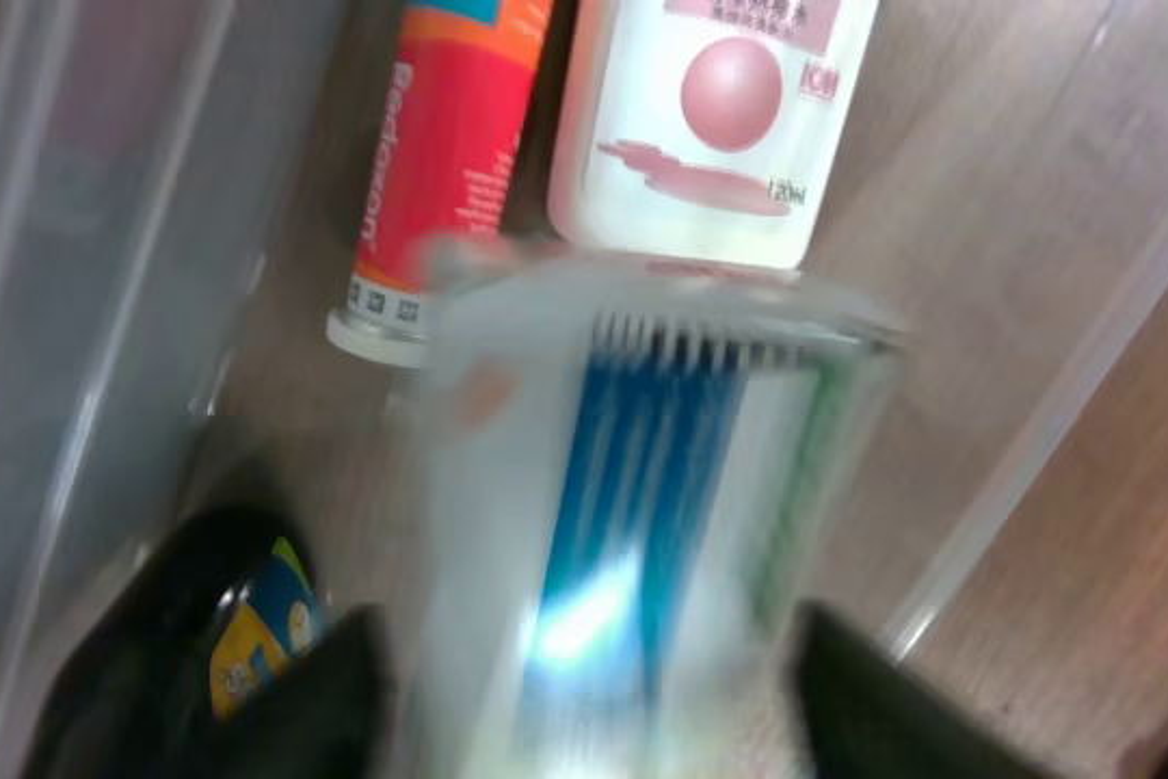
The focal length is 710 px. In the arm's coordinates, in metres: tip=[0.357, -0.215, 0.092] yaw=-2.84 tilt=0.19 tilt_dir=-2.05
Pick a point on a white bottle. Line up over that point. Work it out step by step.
White bottle: pixel (710, 87)
Where the gripper would land: (540, 399)
Gap right in the image ~ 0.032 m
Gap up in the image ~ 0.076 m
Image right, in the arm's axes = (cos(yaw), sin(yaw)) = (cos(-2.84), sin(-2.84)) = (-0.955, -0.297)
Image up, in the arm's axes = (-sin(yaw), cos(yaw)) = (0.297, -0.955)
Move = gap right * image right + gap up * image up = 0.032 * (-0.955, -0.297) + 0.076 * (0.297, -0.955) = (-0.008, -0.082) m
New position = tip + move = (0.357, -0.215) + (-0.008, -0.082) = (0.349, -0.297) m
Distance to move = sqrt((-0.008)**2 + (-0.082)**2) = 0.082 m
Lined up before the move (within 0.02 m)? 0.082 >= 0.02, so no
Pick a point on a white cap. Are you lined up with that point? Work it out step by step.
White cap: pixel (379, 345)
Where the gripper would land: (540, 399)
Gap right in the image ~ -0.035 m
Gap up in the image ~ 0.026 m
Image right, in the arm's axes = (cos(yaw), sin(yaw)) = (cos(-2.84), sin(-2.84)) = (-0.955, -0.297)
Image up, in the arm's axes = (-sin(yaw), cos(yaw)) = (0.297, -0.955)
Move = gap right * image right + gap up * image up = -0.035 * (-0.955, -0.297) + 0.026 * (0.297, -0.955) = (0.041, -0.014) m
New position = tip + move = (0.357, -0.215) + (0.041, -0.014) = (0.398, -0.229) m
Distance to move = sqrt(0.041**2 + (-0.014)**2) = 0.043 m
Lined up (within 0.02 m)? 0.043 >= 0.02, so no
